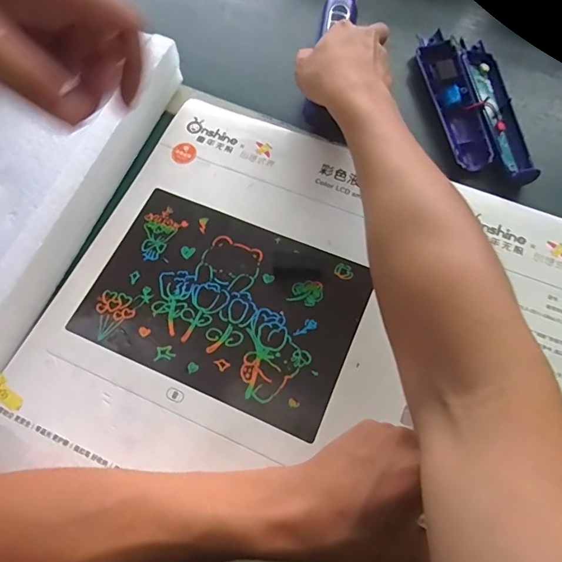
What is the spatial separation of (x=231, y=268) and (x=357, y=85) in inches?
6.82

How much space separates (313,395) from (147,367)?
0.129m

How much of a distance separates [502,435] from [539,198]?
12.26 inches

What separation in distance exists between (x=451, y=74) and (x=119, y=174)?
338 mm

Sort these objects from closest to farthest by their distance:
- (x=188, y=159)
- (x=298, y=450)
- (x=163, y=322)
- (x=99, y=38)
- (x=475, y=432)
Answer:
(x=475, y=432) → (x=99, y=38) → (x=298, y=450) → (x=163, y=322) → (x=188, y=159)

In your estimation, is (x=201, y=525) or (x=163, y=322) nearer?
(x=201, y=525)

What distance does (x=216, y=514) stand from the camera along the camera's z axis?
0.248 m

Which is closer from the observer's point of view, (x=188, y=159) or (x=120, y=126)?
(x=120, y=126)

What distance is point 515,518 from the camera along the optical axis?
152 mm

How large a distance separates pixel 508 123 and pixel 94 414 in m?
0.452

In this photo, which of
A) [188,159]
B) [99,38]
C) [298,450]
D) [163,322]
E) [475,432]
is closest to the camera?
[475,432]

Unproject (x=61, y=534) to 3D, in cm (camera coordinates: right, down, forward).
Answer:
(-12.1, 13.9, 23.6)

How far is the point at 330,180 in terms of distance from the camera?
0.391m

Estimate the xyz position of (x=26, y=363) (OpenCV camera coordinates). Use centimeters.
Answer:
(-19.4, 6.3, 32.7)

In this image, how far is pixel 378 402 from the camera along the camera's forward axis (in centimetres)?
31.5

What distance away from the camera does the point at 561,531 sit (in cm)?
14.6

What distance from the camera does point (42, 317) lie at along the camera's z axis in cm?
34.2

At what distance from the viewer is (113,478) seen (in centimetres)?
26.3

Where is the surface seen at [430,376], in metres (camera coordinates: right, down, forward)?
(0.074, 0.047, 0.212)

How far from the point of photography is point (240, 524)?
9.60 inches

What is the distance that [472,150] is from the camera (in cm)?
41.2

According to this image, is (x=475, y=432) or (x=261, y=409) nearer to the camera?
(x=475, y=432)

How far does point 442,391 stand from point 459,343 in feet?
0.082
